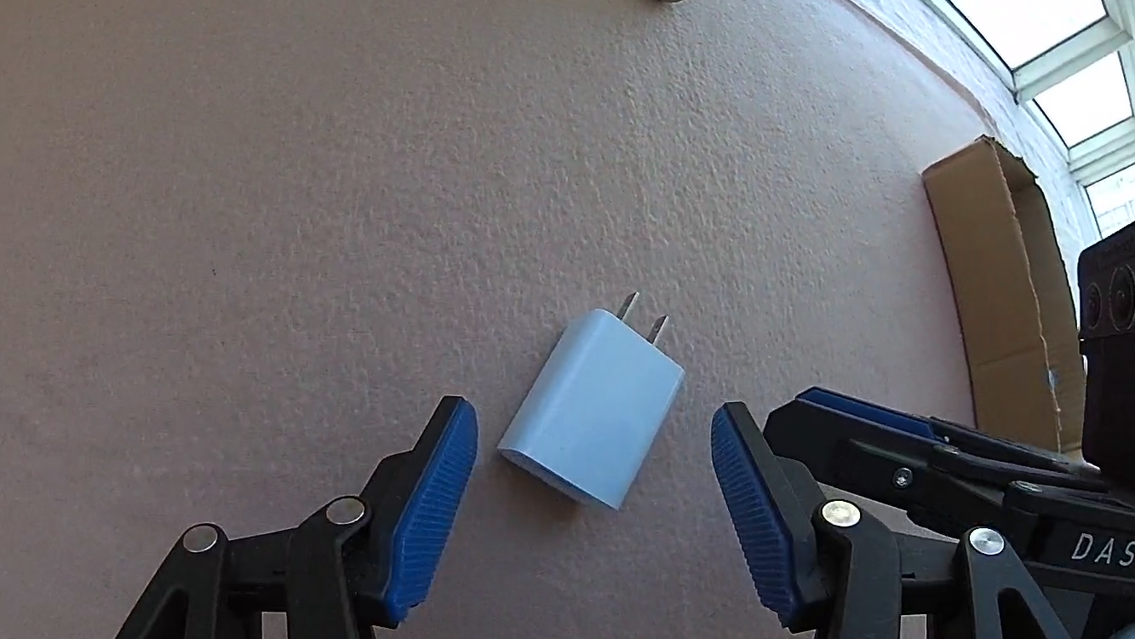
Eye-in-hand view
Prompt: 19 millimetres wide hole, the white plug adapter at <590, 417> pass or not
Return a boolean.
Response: false

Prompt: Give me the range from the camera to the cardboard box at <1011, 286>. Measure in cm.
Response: 27.2 centimetres

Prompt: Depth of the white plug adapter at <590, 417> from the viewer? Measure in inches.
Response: 5.3 inches

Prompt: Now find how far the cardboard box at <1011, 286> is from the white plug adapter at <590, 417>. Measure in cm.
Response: 31.5 centimetres

